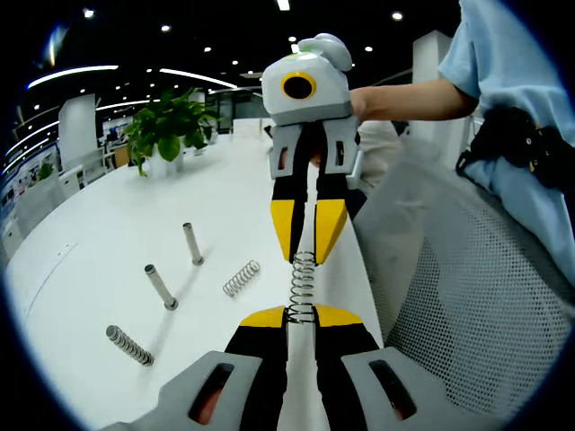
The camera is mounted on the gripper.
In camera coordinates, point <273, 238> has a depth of 29.3 centimetres.
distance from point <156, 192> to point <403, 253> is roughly 58.5 centimetres
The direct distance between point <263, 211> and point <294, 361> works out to 27.6 centimetres.
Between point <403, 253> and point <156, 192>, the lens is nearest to point <403, 253>.
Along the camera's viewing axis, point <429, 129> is 157.5 centimetres out.
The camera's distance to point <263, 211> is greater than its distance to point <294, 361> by 23.0 centimetres.
